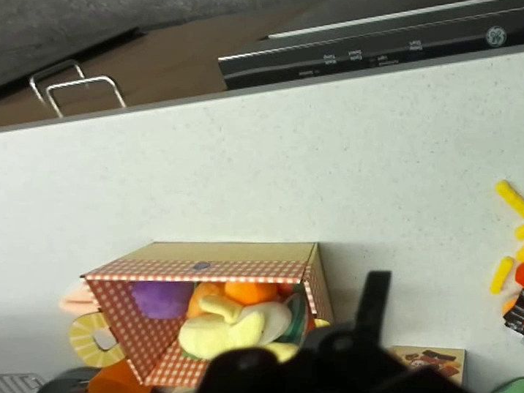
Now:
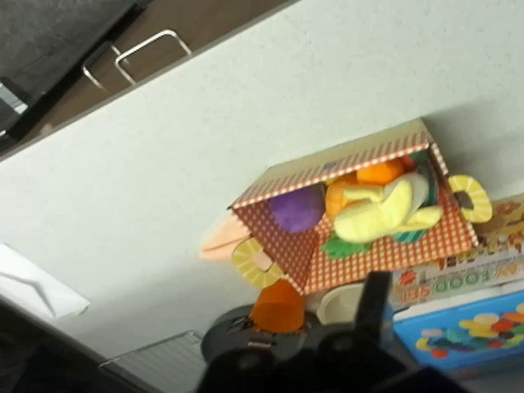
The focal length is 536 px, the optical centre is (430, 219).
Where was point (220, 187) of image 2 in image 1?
[100, 244]
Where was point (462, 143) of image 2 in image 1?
[355, 280]
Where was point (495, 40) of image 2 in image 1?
[408, 195]
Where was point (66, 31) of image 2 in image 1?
[70, 29]
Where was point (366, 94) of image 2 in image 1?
[268, 204]
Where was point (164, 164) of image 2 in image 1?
[46, 205]
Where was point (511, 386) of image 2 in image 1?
out of view
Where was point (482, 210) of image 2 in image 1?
hidden
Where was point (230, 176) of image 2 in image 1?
[112, 237]
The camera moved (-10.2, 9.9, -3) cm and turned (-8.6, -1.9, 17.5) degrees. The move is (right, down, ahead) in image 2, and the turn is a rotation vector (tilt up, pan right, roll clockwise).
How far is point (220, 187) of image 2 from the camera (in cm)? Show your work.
In image 1: (100, 244)
Lens distortion: small
With the camera's turn undone = (100, 244) rotated by (8.6, 1.9, -17.5) degrees = (137, 258)
Shift in x = 137 - 220 = -83 px
Pixels from centre = 137 - 430 = -293 px
Depth = (focal length · move right - pixels from centre · move ahead) / shift = (536 · (-10.2) - (-293) · (-3)) / (-83) = (-5467.2 - 879) / (-83) = -6346.2 / (-83) = 76.5 cm
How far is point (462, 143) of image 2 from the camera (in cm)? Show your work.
In image 1: (355, 280)
Lens distortion: small
With the camera's turn undone = (355, 280) rotated by (8.6, 1.9, -17.5) degrees = (383, 217)
Shift in x = 383 - 462 = -79 px
Pixels from centre = 383 - 430 = -47 px
Depth = (focal length · move right - pixels from centre · move ahead) / shift = (536 · (-10.2) - (-47) · (-3)) / (-79) = (-5467.2 - 141) / (-79) = -5608.2 / (-79) = 71.0 cm
